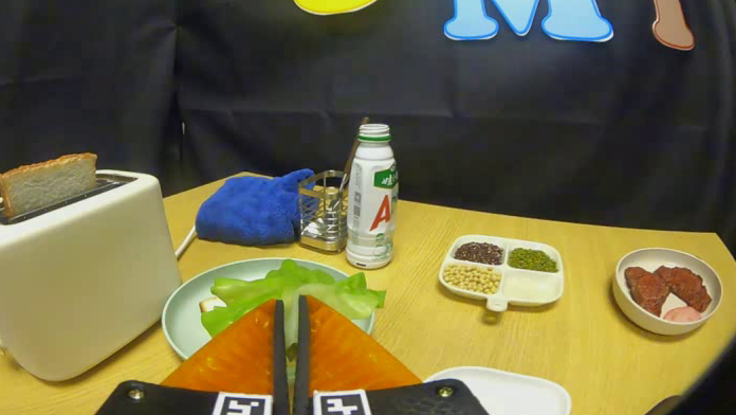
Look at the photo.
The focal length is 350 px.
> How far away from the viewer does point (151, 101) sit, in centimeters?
90.3
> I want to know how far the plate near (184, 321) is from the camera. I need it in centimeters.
29.6
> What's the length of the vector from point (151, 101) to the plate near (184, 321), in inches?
37.4
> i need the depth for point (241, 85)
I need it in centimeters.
86.3
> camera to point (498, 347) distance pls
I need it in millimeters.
294
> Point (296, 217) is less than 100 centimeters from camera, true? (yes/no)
yes
